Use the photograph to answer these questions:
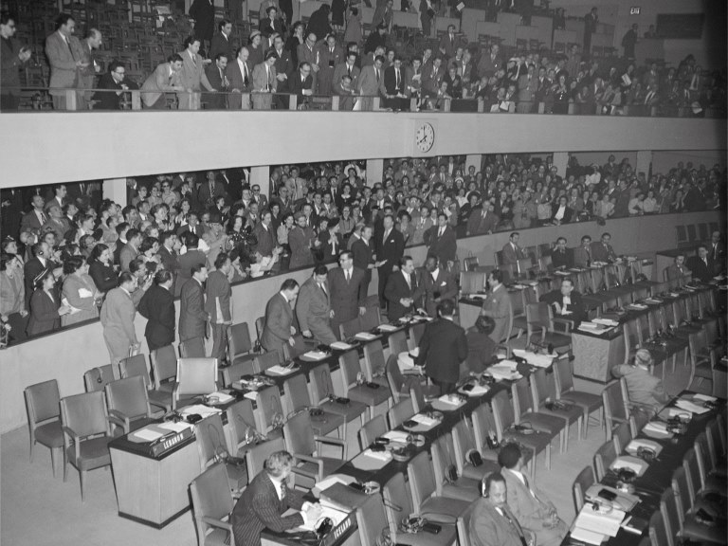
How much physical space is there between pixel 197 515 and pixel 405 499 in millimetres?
1733

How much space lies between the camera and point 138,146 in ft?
36.1

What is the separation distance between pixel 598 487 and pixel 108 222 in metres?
7.96

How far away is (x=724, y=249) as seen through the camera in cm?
1662

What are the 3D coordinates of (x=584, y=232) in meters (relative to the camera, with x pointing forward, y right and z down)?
(19.12, 5.71, -1.04)

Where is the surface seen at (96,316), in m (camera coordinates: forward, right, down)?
(9.45, -3.43, 0.55)

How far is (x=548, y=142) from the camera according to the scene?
63.3 ft

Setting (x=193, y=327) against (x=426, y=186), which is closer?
(x=193, y=327)

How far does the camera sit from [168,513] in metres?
6.90

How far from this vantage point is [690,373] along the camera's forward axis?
1180 centimetres

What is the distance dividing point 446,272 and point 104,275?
5337mm

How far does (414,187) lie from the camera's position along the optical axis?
59.3 feet

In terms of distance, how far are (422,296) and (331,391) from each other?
3518 millimetres

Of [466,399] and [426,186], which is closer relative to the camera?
[466,399]

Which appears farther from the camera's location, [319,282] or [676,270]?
[676,270]

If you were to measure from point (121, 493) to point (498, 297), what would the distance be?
19.1 feet

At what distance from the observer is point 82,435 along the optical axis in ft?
24.4

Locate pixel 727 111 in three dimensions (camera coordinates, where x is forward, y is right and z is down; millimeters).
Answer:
(21484, 10581, -4704)

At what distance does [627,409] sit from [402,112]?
8.76 meters

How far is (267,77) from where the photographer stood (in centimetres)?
1302

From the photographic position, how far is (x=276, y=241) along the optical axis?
12781 mm

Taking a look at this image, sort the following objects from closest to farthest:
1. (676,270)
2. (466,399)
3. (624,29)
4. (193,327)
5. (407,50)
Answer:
(466,399)
(193,327)
(676,270)
(407,50)
(624,29)

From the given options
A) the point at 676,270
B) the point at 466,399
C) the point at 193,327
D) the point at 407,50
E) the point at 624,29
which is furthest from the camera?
the point at 624,29
